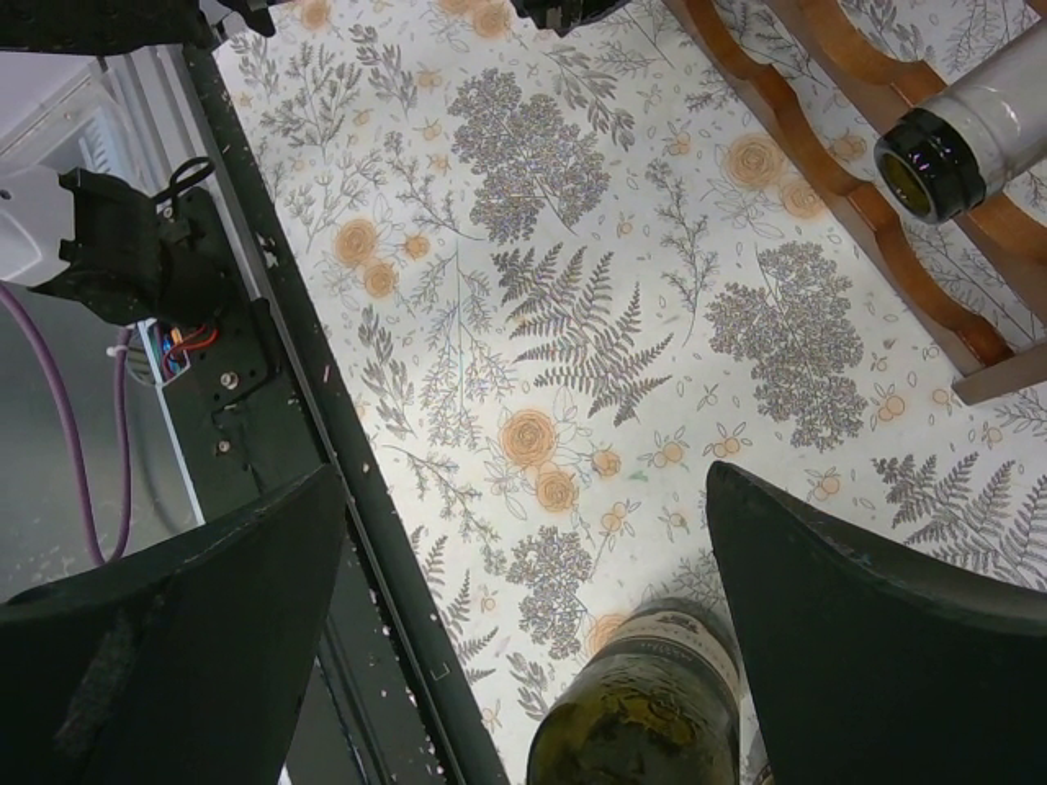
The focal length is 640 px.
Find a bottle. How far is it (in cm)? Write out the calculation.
Pixel: (975, 134)
Edge pixels: (954, 84), (1016, 174)
Apparent span = √((1016 − 954)² + (174 − 84)²) = 109 px
Actual span ≈ 2.5 cm
Distance from the camera = focal length × actual span ÷ apparent span = 640 × 2.5 ÷ 109 = 14.7 cm
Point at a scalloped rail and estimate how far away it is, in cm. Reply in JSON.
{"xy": [885, 85], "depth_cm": 25.8}
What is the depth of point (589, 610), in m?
0.418
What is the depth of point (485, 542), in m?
0.447
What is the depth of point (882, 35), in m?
0.404
